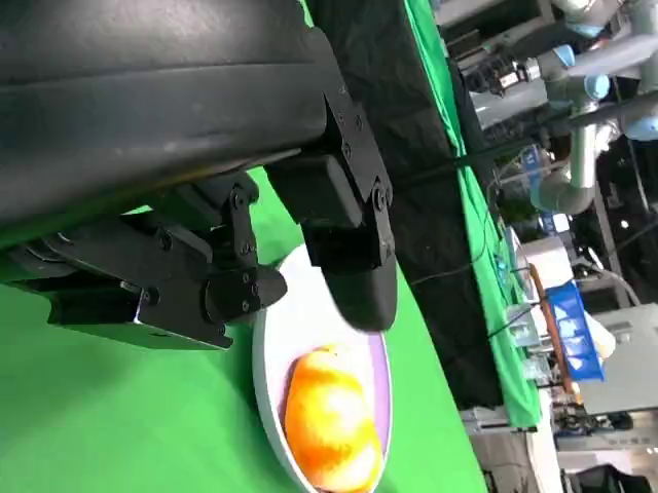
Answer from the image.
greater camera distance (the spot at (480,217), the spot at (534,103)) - The spot at (534,103)
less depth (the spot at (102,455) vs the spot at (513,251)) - The spot at (102,455)
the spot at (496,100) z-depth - 149.2 cm
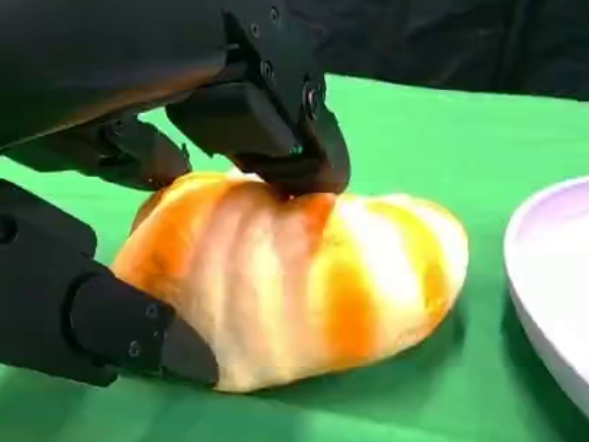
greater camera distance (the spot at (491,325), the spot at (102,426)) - The spot at (491,325)
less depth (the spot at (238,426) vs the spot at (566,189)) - The spot at (238,426)
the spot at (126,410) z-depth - 14.5 cm
